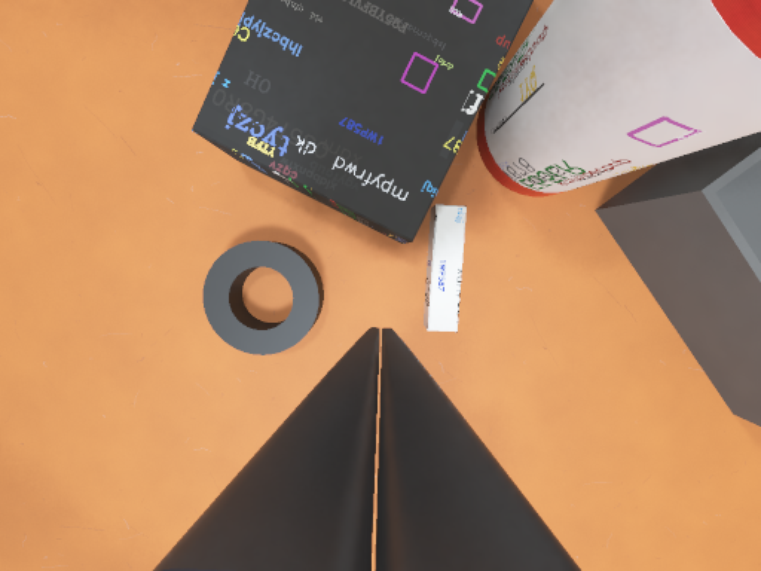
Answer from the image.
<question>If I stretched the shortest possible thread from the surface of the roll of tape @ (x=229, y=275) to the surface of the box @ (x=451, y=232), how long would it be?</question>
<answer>0.056 metres</answer>
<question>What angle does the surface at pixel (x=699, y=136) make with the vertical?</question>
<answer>0°</answer>
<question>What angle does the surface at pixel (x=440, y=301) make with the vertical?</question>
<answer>90°</answer>
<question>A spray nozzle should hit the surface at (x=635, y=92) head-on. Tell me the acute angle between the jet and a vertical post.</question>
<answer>90°</answer>
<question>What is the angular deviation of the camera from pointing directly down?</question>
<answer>5°</answer>
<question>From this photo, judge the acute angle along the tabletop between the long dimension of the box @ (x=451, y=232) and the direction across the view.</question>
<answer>87°</answer>
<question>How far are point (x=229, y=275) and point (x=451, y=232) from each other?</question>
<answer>0.112 metres</answer>
